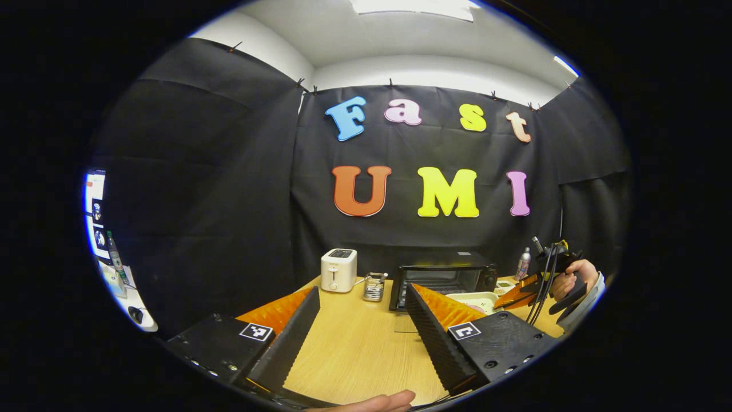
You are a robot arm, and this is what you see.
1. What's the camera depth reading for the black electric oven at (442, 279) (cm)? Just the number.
59.0
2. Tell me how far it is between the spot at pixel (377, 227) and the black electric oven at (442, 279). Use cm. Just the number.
41.2
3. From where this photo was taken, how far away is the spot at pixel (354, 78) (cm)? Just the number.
99.4
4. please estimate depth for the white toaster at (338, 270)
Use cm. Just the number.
59.2
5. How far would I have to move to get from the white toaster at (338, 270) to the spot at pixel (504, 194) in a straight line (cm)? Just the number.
89.7
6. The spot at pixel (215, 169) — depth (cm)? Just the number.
54.5
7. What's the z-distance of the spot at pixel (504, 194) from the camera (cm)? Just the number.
74.8
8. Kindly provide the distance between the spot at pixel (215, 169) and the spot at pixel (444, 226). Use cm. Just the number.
106.3
